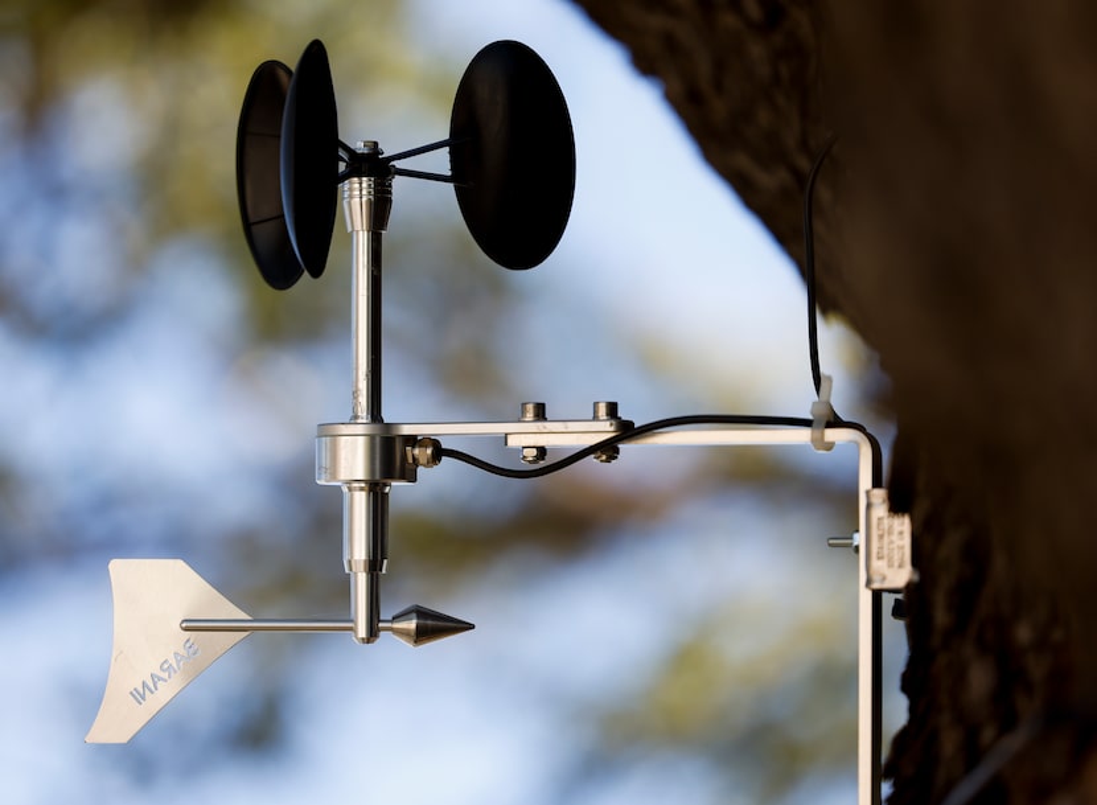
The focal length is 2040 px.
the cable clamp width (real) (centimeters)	0.8
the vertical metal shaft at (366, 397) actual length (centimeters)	19.4
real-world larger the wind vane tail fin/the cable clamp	wind vane tail fin
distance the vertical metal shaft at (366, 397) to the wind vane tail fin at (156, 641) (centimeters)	14.0
